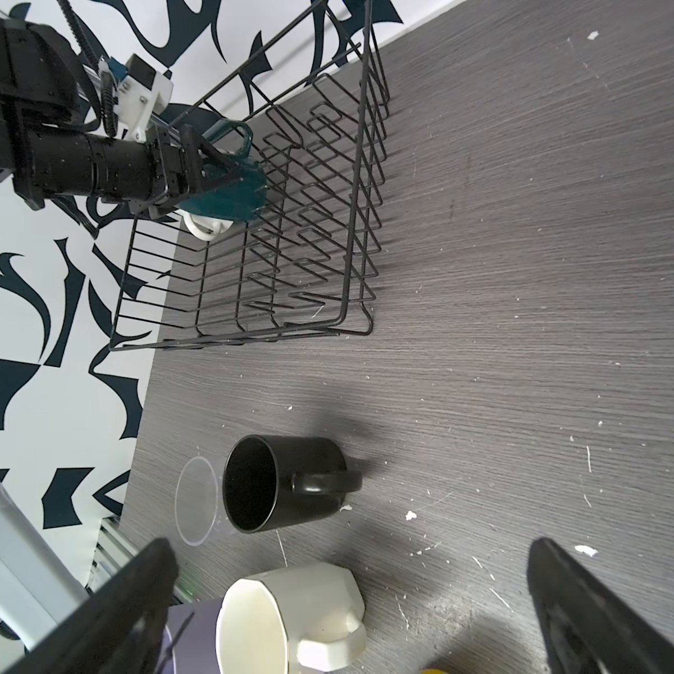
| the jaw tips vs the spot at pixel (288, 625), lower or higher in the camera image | higher |
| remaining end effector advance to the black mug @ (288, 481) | 181mm |
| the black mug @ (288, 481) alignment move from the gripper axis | 66mm to the left, 161mm down |
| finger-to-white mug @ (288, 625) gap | 237mm |
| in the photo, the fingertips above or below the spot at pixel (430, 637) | above |
